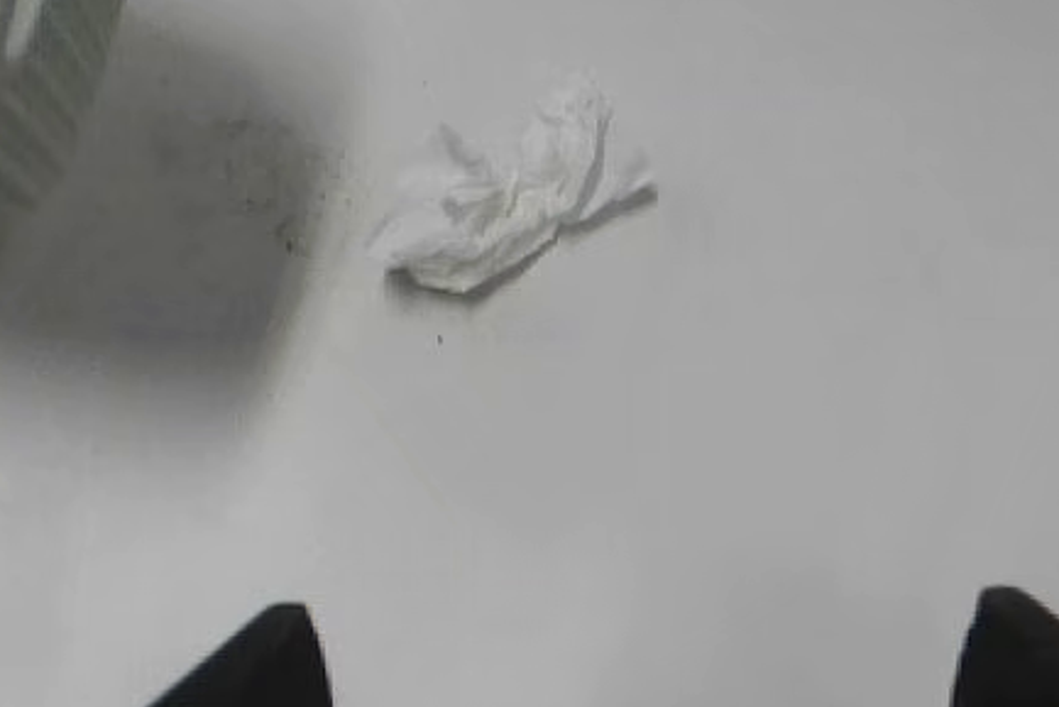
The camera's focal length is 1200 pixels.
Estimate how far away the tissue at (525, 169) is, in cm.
40.9
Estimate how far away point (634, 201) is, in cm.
42.7
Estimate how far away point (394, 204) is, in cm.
37.9
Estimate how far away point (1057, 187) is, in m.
0.466
